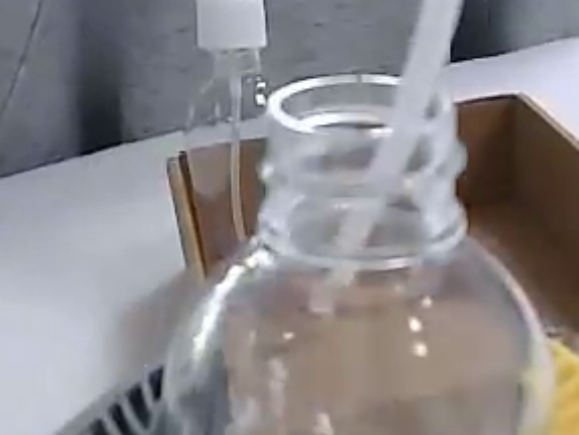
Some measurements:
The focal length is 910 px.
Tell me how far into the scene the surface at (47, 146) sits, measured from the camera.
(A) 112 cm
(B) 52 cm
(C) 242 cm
B
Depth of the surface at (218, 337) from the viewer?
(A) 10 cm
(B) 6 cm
A
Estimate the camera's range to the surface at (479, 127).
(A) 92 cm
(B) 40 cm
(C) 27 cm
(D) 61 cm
B
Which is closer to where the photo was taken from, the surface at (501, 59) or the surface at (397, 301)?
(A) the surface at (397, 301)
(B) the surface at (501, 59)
A
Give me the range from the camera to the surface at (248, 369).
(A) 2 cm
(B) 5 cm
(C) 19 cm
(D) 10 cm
D
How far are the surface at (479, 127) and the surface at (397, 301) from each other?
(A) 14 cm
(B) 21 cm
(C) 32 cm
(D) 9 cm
C
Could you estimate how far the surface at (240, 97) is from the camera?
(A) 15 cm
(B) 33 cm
B
